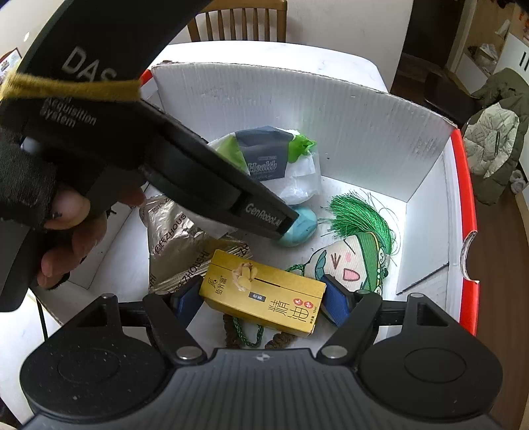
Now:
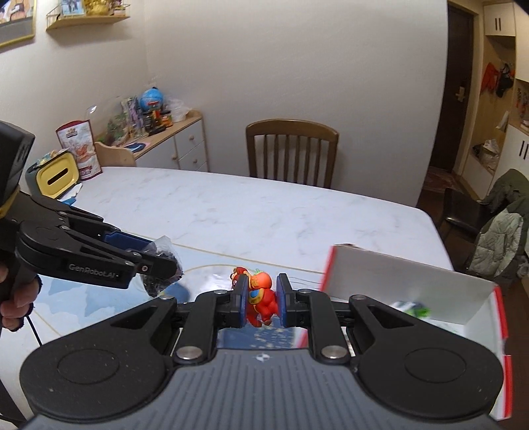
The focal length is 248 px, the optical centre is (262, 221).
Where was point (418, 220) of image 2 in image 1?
[357, 67]
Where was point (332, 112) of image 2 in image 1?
out of view
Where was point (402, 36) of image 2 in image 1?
out of view
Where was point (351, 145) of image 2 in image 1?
[308, 15]
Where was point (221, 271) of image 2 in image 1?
hidden
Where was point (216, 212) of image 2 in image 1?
hidden
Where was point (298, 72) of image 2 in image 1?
out of view
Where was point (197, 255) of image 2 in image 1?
hidden
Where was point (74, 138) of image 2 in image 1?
[8, 69]
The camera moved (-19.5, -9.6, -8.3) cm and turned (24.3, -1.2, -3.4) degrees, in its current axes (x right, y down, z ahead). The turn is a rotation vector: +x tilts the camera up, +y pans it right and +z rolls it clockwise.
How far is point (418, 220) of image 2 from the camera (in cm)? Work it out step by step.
Same point in image 1: (357, 67)
Lens distortion: too large to triangulate
Estimated depth ≈ 53.1 cm
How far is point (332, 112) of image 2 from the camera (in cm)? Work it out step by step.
Same point in image 1: out of view, so can't triangulate
Estimated depth ≈ 112.2 cm
